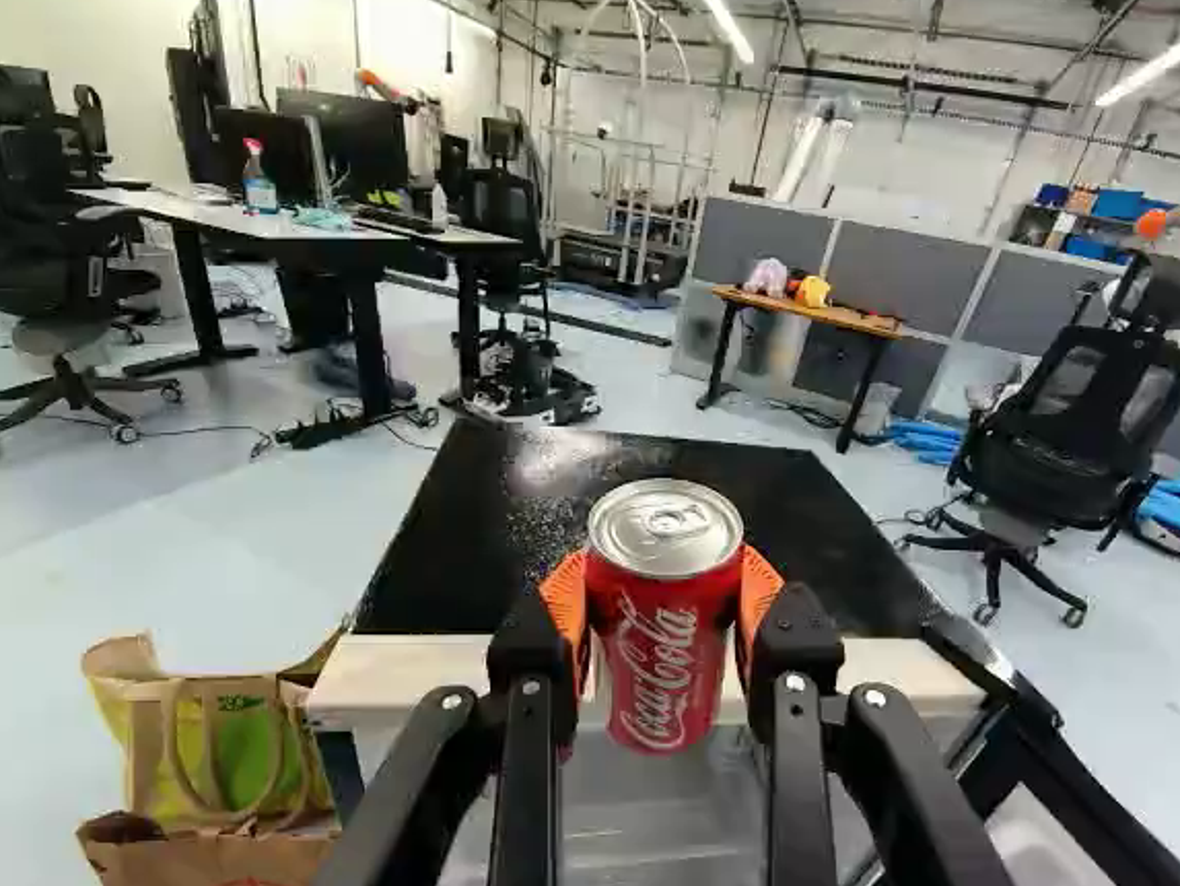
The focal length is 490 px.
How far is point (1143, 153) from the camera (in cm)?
564.3
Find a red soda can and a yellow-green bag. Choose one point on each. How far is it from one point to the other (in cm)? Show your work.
Red soda can: pixel (664, 534), depth ≈ 17.2 cm
Yellow-green bag: pixel (219, 751), depth ≈ 82.4 cm
Difference in the image plane ≈ 87.4 cm
Depth difference = 82.4 - 17.2 = 65.2 cm
Total distance = √(difference in the image plane² + depth difference²) = √(87.4² + 65.2²) = 109.0 cm
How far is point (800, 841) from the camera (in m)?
0.09
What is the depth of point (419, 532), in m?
0.40
